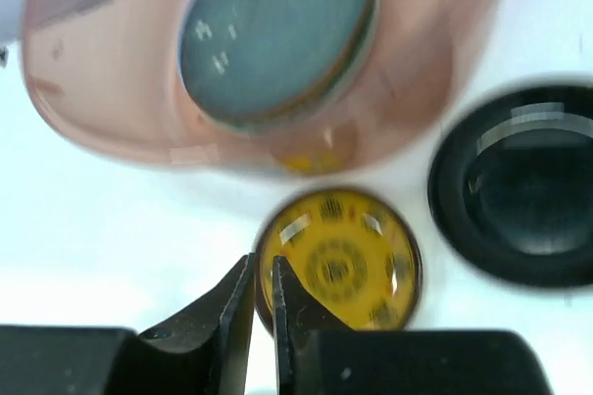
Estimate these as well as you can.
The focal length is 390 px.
> Compute the distance between the fingertips and the yellow-black patterned plate at (343, 261). (Unit: metres)
around 0.191 meters
> Compute the distance between the fingertips and the plastic bin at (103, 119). (Unit: metres)
around 0.245 meters
> Compute the distance between the fingertips and the dark teal plate at (274, 45). (Unit: metres)
around 0.256 meters
